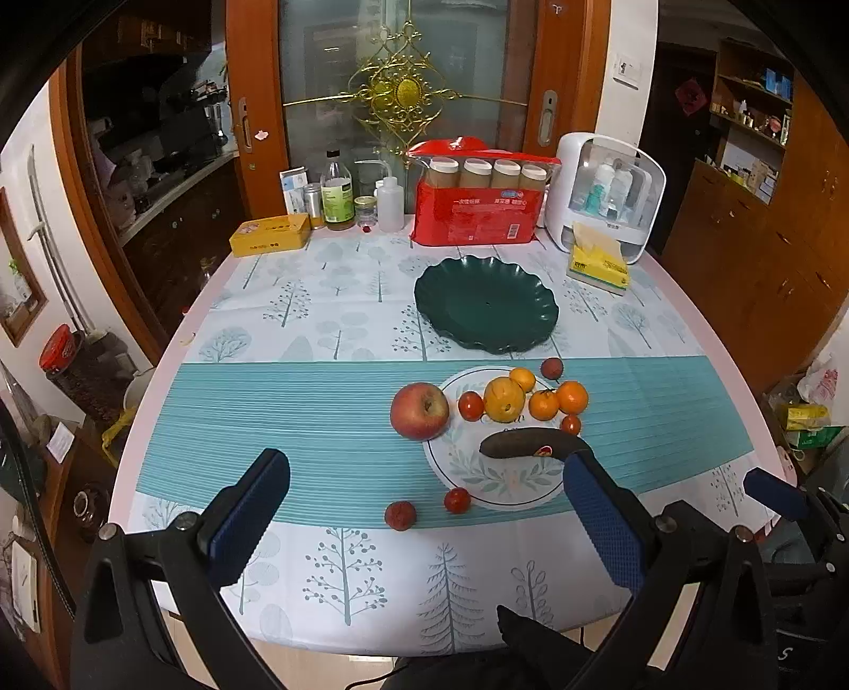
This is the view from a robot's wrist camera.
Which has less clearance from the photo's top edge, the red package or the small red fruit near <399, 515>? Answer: The red package
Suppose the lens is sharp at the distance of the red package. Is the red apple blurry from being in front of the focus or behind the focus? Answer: In front of the focus
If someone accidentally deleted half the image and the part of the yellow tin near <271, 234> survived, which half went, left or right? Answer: Right
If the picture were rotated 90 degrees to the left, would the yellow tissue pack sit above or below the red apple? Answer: Above
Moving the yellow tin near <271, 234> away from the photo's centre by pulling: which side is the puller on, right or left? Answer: Left
